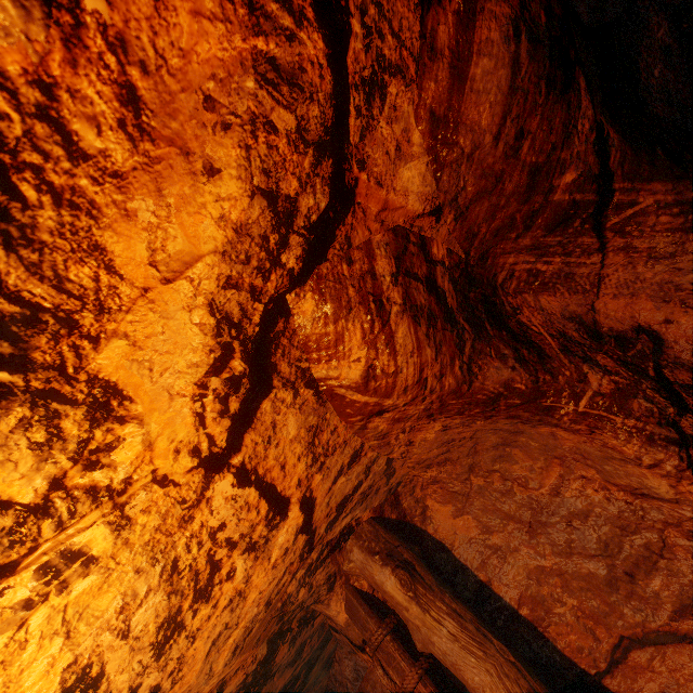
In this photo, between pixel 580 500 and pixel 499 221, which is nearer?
pixel 499 221

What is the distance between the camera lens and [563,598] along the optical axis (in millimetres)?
2133

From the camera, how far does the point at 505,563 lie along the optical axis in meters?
2.37

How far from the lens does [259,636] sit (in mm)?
2119

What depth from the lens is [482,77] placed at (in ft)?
3.92

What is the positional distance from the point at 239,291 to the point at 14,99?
2.00 feet

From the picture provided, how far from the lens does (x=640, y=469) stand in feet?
5.74

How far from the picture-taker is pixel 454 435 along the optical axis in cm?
219

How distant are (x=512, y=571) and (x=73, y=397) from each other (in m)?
2.70

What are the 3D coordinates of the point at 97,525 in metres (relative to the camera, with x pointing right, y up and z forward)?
(-0.79, -0.57, 1.10)

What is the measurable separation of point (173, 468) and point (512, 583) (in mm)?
2323

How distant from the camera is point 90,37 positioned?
25.2 inches

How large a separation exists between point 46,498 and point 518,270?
7.16 feet

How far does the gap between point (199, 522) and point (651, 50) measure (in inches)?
125

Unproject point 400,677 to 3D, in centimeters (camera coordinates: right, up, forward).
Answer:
(33, -206, 216)

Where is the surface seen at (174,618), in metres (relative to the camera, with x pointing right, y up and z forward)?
(-0.69, -1.10, 1.40)

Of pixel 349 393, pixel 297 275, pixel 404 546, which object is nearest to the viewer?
pixel 297 275

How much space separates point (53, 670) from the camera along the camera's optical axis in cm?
108

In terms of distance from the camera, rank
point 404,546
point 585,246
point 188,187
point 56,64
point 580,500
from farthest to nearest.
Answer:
1. point 404,546
2. point 580,500
3. point 585,246
4. point 188,187
5. point 56,64

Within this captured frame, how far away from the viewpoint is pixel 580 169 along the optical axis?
4.99ft

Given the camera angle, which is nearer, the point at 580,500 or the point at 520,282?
the point at 520,282

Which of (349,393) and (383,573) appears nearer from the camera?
(349,393)

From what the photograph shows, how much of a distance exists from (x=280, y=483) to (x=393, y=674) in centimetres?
165
